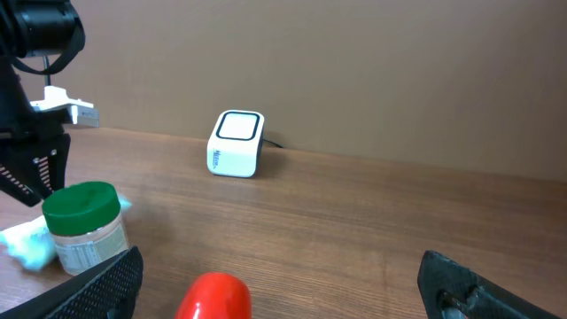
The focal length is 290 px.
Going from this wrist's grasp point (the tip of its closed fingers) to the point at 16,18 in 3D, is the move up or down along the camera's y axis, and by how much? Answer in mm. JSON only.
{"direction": "up", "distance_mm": 163}

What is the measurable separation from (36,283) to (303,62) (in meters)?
0.515

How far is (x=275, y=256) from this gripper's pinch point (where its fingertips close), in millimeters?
267

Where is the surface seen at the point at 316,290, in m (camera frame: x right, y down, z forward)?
(0.038, 0.141, 0.306)

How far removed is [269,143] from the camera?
2.148ft

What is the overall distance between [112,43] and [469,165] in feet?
2.633

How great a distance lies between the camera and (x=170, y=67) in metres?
0.621

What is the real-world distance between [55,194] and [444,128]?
0.633 metres

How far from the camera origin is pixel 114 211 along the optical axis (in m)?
0.291

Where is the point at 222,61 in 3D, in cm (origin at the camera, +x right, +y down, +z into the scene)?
(-12.0, -20.1, 59.5)

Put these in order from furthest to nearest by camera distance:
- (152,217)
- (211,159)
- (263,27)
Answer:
(263,27), (211,159), (152,217)

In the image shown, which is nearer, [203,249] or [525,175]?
[203,249]

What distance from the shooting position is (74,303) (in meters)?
0.065

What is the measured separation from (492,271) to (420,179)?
0.226m

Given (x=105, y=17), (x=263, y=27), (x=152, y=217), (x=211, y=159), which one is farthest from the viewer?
(x=105, y=17)

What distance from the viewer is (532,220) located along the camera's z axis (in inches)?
17.59

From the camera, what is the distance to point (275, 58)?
1.886 ft

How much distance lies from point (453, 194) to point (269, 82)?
405 mm

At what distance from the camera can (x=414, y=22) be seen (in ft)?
1.658

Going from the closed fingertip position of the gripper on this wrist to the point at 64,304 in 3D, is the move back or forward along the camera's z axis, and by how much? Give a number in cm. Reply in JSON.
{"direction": "back", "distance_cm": 3.3}

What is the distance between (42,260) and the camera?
310mm

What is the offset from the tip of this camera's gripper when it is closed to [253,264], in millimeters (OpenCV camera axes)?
(-31, 89, 239)

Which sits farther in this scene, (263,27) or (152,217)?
(263,27)

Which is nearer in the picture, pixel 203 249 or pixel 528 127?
pixel 203 249

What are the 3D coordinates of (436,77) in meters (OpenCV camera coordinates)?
(0.292, -0.152, 0.536)

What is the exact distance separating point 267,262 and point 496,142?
52.3cm

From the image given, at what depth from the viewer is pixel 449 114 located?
1.838ft
